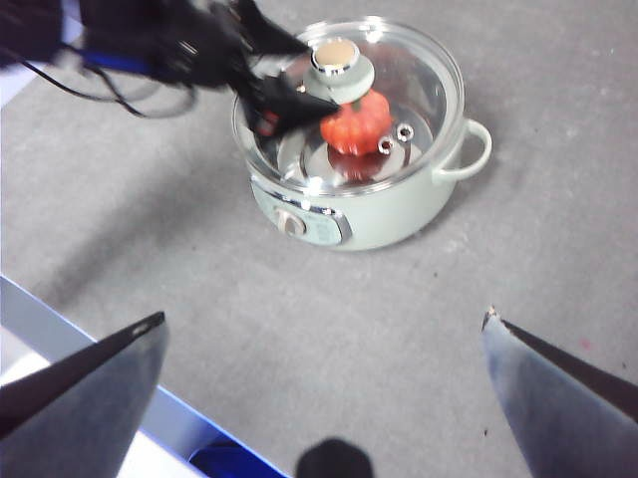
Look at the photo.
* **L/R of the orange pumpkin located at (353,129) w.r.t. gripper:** right
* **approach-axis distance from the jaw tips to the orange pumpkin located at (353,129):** 15 inches
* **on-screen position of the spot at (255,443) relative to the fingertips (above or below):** below
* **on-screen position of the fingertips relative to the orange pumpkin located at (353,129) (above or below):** below
